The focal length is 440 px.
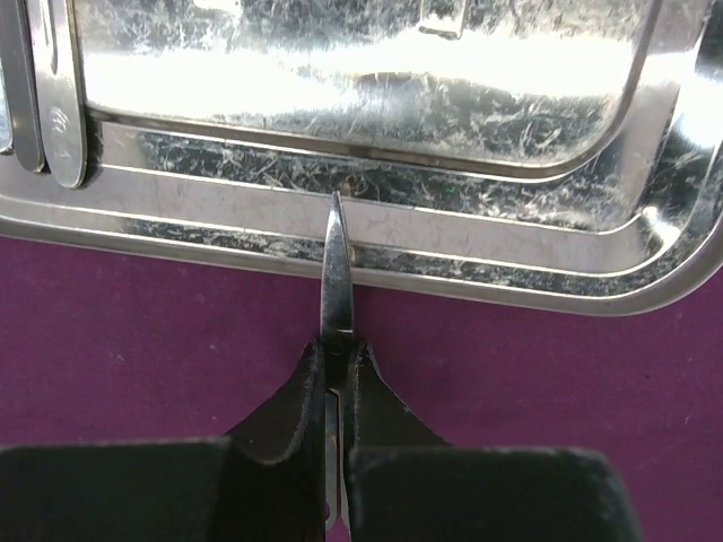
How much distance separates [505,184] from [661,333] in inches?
2.91

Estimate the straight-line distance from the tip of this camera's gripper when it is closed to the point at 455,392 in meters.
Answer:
0.042

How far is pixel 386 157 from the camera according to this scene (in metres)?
0.129

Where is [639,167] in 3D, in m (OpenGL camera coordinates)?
(0.079, 0.031, -0.127)

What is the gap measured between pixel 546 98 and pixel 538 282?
2.12 inches

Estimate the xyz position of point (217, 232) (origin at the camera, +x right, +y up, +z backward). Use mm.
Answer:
(-47, 13, -136)

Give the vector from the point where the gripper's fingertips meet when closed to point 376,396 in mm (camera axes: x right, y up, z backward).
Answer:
(10, -2, 53)

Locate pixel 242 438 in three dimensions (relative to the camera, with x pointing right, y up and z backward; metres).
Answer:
(-0.021, -0.027, -0.073)

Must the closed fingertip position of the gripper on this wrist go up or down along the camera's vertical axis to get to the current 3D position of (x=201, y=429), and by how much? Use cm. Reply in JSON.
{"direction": "down", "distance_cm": 3.3}

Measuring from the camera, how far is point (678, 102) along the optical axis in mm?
121

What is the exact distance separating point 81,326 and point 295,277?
77 mm

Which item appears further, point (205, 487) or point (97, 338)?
point (97, 338)

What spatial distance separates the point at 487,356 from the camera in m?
0.148

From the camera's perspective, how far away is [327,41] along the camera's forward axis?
0.119 meters

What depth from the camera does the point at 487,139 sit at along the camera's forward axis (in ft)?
0.413

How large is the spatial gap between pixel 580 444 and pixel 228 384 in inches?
5.04

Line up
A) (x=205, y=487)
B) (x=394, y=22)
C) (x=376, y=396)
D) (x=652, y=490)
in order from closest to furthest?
(x=205, y=487), (x=376, y=396), (x=394, y=22), (x=652, y=490)

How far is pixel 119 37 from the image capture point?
0.120 metres

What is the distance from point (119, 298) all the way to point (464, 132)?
0.401ft

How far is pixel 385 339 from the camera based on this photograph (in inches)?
5.78

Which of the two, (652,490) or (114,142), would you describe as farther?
(652,490)

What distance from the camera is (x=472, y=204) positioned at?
0.132 meters

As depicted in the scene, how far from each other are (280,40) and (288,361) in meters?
0.099

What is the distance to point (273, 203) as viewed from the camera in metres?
0.133

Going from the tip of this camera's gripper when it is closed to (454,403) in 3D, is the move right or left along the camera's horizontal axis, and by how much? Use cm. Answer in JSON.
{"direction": "right", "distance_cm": 3.8}

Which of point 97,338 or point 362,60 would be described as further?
point 97,338

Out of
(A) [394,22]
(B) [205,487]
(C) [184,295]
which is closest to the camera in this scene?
(B) [205,487]
